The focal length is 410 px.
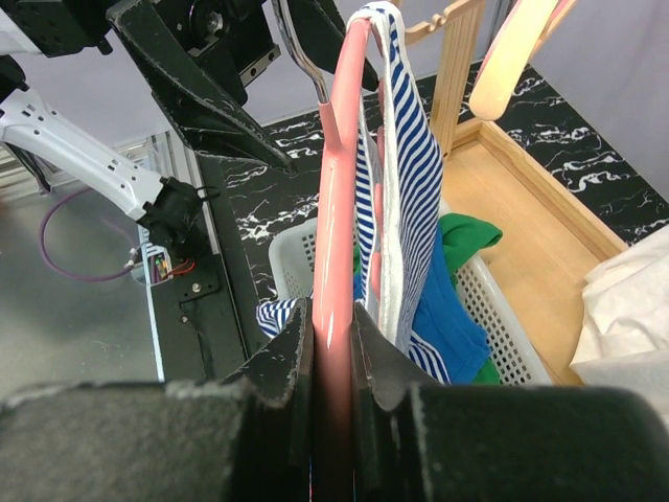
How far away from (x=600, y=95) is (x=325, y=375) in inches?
34.37

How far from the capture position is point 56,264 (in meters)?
0.708

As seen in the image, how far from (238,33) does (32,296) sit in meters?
0.636

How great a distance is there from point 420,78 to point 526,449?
3.184 feet

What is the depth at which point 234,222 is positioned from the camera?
73.2 centimetres

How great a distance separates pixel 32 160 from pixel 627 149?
1.096 m

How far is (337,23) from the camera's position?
269 mm

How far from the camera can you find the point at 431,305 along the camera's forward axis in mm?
494

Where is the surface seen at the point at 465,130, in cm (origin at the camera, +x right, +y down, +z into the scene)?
(23.3, -22.9, 74.6)

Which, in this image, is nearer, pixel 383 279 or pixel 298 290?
pixel 383 279

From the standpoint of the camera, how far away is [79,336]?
638mm

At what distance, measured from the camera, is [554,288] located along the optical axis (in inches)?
24.38

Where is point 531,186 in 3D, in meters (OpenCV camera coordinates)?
(0.333, -0.119, 0.703)

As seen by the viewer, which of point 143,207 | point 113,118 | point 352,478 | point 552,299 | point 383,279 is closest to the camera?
point 352,478

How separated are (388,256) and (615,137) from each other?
0.792m

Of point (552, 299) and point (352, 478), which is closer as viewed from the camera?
point (352, 478)

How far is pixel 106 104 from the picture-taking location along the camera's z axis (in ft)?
2.527

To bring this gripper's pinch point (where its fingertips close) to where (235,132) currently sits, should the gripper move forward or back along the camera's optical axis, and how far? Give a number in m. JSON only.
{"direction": "forward", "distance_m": 0.106}

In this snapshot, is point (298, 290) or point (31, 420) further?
point (298, 290)

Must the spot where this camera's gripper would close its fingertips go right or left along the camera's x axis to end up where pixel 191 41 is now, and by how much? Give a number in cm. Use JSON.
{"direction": "left", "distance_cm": 9.2}

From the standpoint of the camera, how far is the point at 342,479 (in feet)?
0.319

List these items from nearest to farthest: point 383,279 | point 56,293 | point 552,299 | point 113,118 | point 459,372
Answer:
point 383,279, point 459,372, point 552,299, point 56,293, point 113,118

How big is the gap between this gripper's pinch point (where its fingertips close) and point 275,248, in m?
0.431

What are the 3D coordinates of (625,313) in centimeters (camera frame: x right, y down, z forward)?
(35.5, 7.1, 50.0)

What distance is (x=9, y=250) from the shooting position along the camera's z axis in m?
0.730

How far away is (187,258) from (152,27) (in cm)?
50.5

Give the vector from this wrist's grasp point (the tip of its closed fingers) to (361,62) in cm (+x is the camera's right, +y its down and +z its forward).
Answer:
(1.1, -10.1, 2.2)
